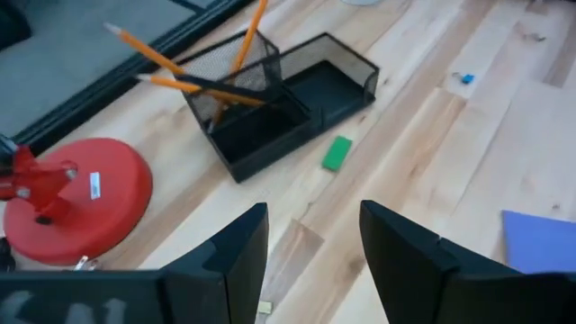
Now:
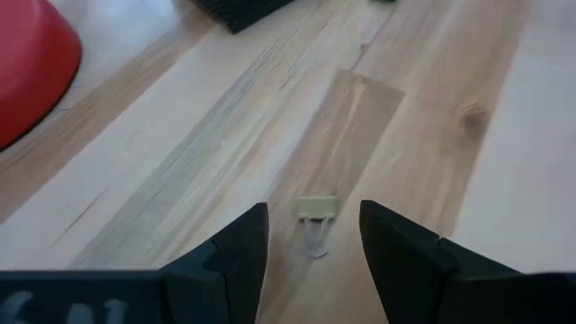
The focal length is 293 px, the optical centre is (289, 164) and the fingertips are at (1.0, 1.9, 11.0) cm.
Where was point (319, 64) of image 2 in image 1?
[284, 213]
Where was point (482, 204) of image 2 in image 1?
[344, 316]
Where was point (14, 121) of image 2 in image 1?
[120, 234]
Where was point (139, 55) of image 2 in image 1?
[183, 192]
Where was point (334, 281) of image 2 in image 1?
out of view
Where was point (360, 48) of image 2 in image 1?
[307, 205]
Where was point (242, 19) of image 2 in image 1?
[243, 173]
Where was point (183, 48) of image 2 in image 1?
[208, 190]
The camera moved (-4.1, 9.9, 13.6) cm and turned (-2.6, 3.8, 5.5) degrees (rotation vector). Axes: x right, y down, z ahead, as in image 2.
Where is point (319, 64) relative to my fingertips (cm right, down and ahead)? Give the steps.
Same point in image 1: (284, 213)
Lens distortion: small
With the camera's turn undone = (284, 213) rotated by (2.6, -3.8, -5.5) degrees = (269, 201)
Disparity in y = 201 - 64 = 137 px
Pixels from centre = 201 - 164 = 37 px
Depth = (focal length * move down - pixels from centre * move ahead) / disparity = (293 * 9.9 - 37 * 13.6) / 137 = (2900.7 - 503.2) / 137 = 2397.5 / 137 = 17.5 cm
Right of the camera = (x - centre x) * depth / focal length = (319 - 289) * 17.5 / 293 = 1.8 cm
Down from the camera = (y - centre y) * depth / focal length = (64 - 164) * 17.5 / 293 = -6.0 cm
From the fingertips = (right, down, depth) - fingertips = (1.8, -6.0, 17.5) - (1.0, 1.9, 11.0) = (0.8, -7.9, 6.5) cm
Would closing now pinch that exact spot? no
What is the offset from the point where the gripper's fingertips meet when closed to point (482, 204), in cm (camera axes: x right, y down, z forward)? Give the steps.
Same point in image 1: (344, 316)
Lens distortion: small
With the camera's turn undone = (344, 316) rotated by (2.6, -3.8, -5.5) degrees = (336, 293)
Disparity in x = 336 - 482 = -146 px
Pixels from centre = 336 - 289 = 47 px
Depth = (focal length * move right - pixels from centre * move ahead) / disparity = (293 * (-4.1) - 47 * 13.6) / (-146) = (-1201.3 - 639.2) / (-146) = -1840.5 / (-146) = 12.6 cm
Right of the camera = (x - centre x) * depth / focal length = (482 - 289) * 12.6 / 293 = 8.3 cm
Down from the camera = (y - centre y) * depth / focal length = (204 - 164) * 12.6 / 293 = 1.7 cm
From the fingertips = (right, down, depth) - fingertips = (8.3, 1.7, 12.6) - (1.0, 1.9, 11.0) = (7.3, -0.2, 1.6) cm
Would closing now pinch that exact spot? no
